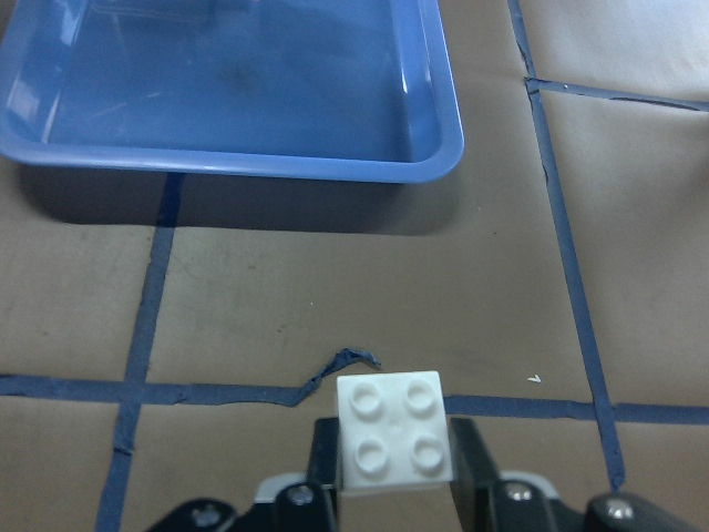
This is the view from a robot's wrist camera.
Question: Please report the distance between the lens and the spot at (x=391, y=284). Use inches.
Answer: It's roughly 11.4 inches from the lens.

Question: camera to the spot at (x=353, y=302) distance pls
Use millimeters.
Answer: 281 millimeters.

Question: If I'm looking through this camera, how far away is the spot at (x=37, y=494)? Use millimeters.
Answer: I'd estimate 217 millimeters.

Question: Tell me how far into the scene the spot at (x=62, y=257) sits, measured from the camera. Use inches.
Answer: Approximately 10.5 inches.

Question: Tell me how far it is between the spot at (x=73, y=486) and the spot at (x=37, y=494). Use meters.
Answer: That's roughly 0.015 meters.

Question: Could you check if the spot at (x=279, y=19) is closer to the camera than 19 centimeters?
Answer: No

